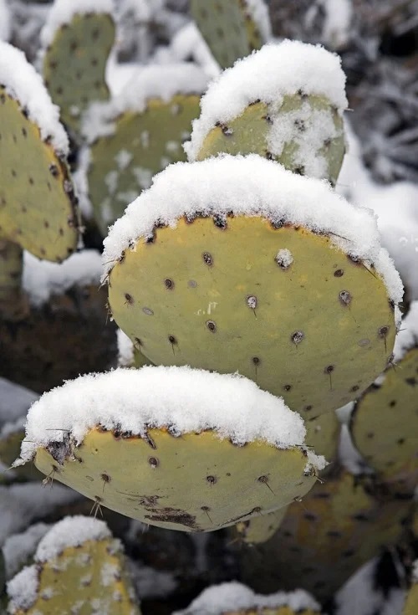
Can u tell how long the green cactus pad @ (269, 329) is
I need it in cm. I'd say 17.0 cm.
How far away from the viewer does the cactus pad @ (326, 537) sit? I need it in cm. About 90.8 cm.
